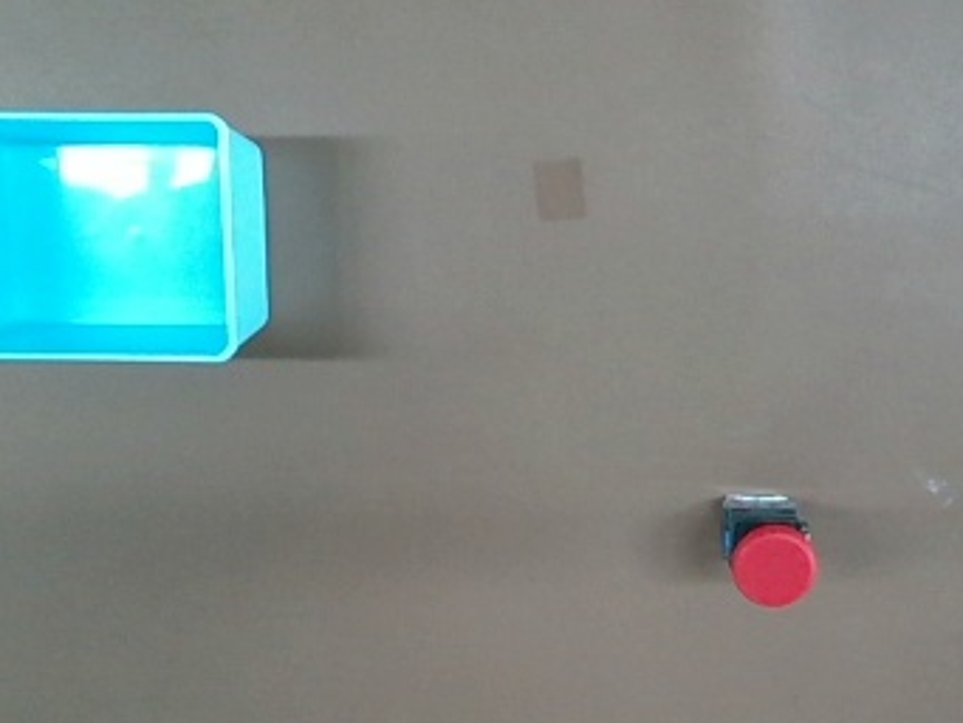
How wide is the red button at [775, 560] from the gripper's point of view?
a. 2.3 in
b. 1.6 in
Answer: b
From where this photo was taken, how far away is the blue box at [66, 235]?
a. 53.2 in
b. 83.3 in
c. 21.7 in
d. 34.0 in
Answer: c
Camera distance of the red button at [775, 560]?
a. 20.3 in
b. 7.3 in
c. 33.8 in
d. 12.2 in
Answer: a
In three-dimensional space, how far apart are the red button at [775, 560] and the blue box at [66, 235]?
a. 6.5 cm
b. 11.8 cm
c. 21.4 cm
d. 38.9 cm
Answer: d
